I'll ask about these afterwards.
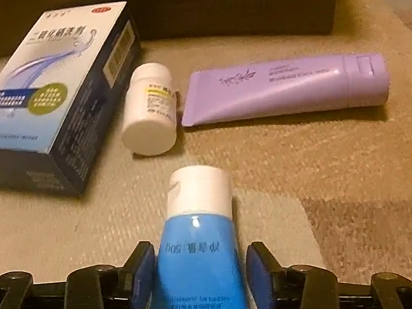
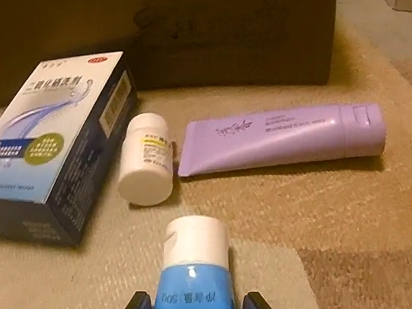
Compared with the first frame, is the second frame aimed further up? yes
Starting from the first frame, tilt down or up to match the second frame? up
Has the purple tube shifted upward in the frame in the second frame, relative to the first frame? no
